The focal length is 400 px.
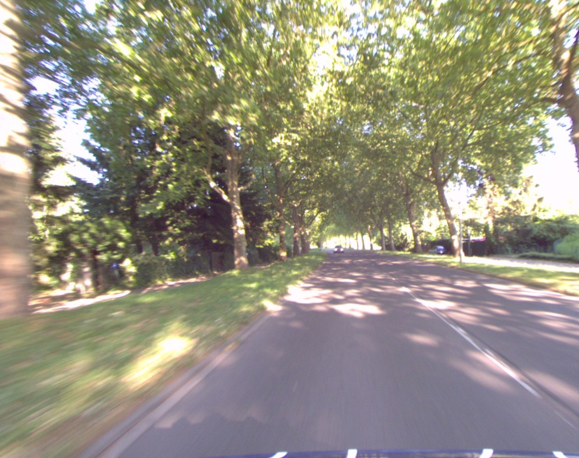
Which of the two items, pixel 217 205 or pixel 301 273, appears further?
pixel 217 205

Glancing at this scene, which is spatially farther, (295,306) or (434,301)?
(295,306)

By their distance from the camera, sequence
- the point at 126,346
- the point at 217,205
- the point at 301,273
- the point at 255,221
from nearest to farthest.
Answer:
the point at 126,346 < the point at 301,273 < the point at 217,205 < the point at 255,221

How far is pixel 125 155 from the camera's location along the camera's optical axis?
2556cm

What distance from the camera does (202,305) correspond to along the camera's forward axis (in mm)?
10611

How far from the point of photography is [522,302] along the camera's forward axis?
30.2 ft

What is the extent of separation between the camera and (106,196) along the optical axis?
28.3m

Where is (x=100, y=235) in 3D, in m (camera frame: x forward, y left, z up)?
(18.58, 7.77, -0.36)

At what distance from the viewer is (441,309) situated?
888cm

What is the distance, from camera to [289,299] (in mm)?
12195

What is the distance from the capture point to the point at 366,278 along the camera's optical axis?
1731 centimetres

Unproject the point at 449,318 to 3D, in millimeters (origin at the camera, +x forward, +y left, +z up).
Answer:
(7831, -3351, -1867)

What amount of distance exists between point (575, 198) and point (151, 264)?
4058cm

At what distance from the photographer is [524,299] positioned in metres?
9.52

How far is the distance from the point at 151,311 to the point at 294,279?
8439 mm

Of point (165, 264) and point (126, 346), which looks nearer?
point (126, 346)

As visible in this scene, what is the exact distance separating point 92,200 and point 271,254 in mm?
38102

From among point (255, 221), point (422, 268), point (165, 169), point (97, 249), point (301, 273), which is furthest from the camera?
point (255, 221)

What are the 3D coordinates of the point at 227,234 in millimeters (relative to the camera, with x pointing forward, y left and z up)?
(30557, 4280, -496)

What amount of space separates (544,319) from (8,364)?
28.6 ft

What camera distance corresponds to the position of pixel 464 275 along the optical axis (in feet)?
54.0

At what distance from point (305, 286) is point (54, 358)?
34.8 feet

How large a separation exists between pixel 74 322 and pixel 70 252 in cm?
1224
